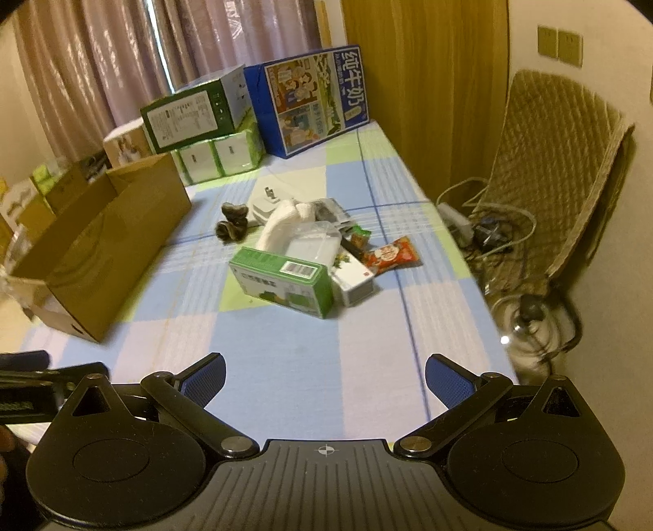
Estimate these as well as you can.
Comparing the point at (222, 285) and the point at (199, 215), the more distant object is the point at (199, 215).
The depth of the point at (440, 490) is 4.2 centimeters.
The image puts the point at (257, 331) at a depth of 33.7 centimeters.
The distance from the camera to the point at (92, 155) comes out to 127.4 centimeters.
